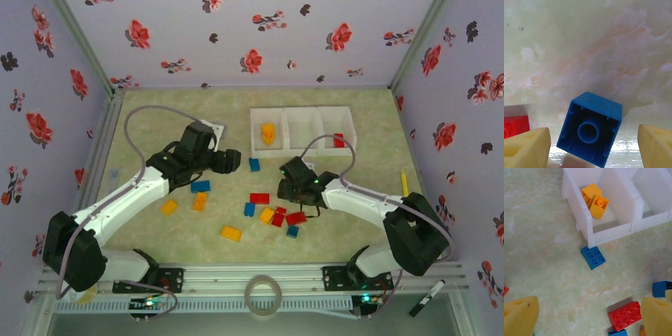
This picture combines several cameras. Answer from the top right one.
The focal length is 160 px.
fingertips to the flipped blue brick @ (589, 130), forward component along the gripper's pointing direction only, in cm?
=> 0.7 centimeters
